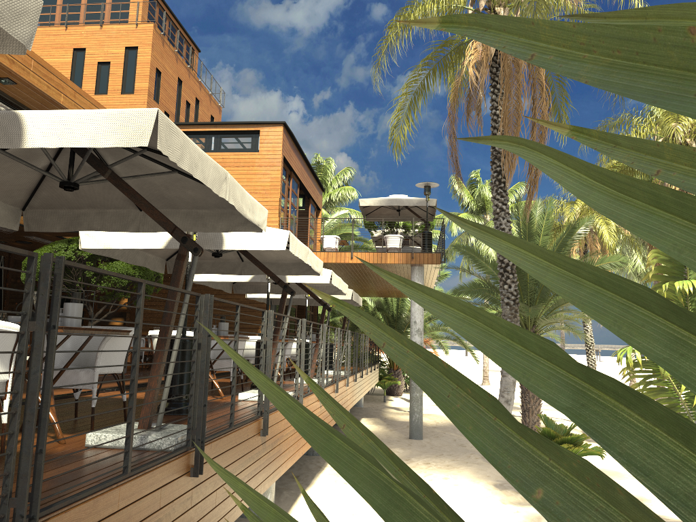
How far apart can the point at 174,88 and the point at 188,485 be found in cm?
2920

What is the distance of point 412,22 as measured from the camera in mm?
199

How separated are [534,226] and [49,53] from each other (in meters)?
24.5

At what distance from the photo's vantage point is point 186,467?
3723 mm

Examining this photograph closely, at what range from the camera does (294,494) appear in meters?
9.59

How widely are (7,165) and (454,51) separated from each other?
13.0 metres

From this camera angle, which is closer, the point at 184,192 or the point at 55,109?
the point at 184,192

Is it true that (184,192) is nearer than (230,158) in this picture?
Yes

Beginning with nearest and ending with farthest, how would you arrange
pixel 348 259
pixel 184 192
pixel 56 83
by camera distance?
pixel 184 192 < pixel 56 83 < pixel 348 259

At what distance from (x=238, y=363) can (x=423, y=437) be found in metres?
17.7

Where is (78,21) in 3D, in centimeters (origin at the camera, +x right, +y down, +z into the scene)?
(-1332, -1128, 2979)

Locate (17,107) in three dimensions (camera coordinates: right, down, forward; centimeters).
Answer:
(-330, -142, 602)

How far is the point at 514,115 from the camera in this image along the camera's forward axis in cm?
1281

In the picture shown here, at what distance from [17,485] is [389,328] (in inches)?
96.5

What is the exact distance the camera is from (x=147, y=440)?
377 centimetres

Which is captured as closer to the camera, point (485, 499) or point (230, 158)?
point (485, 499)

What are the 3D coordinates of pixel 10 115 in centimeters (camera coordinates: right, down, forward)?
(-180, -72, 322)

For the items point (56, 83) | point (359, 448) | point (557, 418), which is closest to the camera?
point (359, 448)

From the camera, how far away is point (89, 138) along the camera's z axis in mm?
3144

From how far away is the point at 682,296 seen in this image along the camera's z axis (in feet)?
21.5

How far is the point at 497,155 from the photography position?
13743 mm

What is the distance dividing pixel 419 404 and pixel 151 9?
24783mm

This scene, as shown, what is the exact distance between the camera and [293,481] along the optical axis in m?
11.0
